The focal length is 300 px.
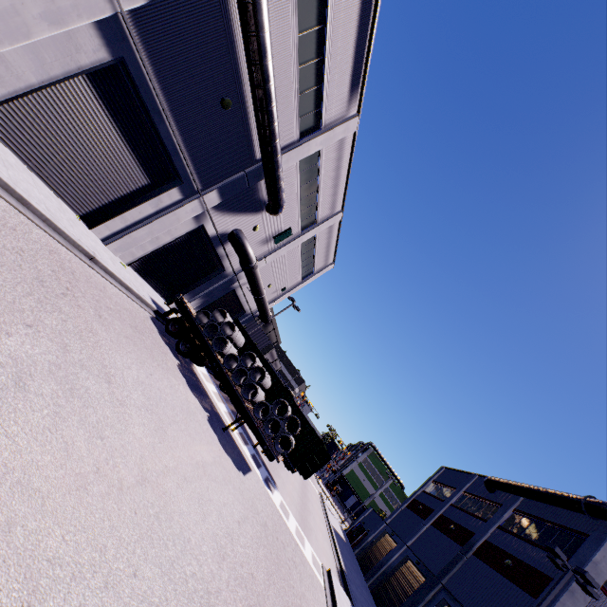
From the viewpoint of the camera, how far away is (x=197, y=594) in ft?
17.2

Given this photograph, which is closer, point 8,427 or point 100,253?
point 8,427

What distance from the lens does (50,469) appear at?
4.03 metres

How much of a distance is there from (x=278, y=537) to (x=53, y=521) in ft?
35.0

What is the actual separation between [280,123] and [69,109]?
8394 mm

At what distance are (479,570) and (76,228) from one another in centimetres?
3021

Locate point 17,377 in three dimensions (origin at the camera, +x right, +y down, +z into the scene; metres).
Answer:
(-4.23, 1.09, 4.49)

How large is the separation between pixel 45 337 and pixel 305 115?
48.6 feet

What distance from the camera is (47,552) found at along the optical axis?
3334 millimetres

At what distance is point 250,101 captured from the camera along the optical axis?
1282cm

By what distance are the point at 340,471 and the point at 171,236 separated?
259 ft

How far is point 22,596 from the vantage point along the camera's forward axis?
9.40 ft

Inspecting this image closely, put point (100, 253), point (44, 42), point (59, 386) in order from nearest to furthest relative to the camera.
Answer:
point (59, 386), point (44, 42), point (100, 253)

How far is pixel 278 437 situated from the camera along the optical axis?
1403cm

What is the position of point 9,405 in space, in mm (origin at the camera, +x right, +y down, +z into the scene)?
(-3923, 1358, 4043)

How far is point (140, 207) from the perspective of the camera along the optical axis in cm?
1352

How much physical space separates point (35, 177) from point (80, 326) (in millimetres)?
6825

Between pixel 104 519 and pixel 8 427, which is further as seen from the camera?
pixel 104 519

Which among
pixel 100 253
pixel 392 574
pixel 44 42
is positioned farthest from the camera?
pixel 392 574

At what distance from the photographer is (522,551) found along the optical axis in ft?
63.1

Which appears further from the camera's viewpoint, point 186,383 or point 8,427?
point 186,383

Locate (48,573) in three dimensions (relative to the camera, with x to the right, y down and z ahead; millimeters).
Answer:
(-2693, 2853, 3209)

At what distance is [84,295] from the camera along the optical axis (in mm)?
8781
